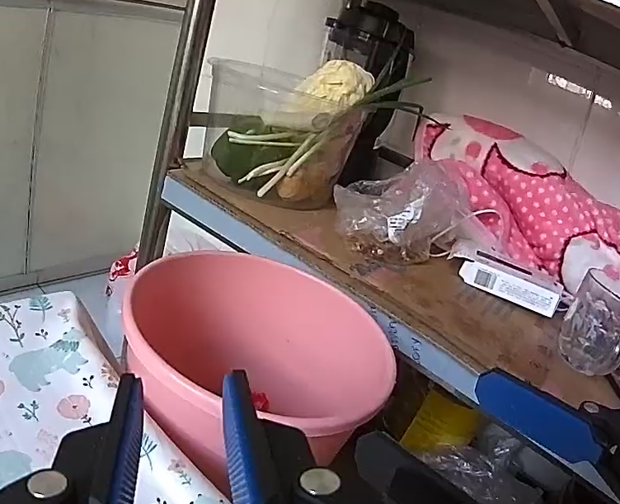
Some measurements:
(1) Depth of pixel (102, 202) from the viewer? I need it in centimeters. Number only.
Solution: 118.2
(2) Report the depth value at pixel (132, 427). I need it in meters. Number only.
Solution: 0.091
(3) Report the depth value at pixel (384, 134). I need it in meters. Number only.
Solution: 0.906
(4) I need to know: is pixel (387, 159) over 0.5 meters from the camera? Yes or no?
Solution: yes
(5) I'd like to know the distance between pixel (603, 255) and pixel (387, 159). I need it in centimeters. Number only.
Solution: 41.8
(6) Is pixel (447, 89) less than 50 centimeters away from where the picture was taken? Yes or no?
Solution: no
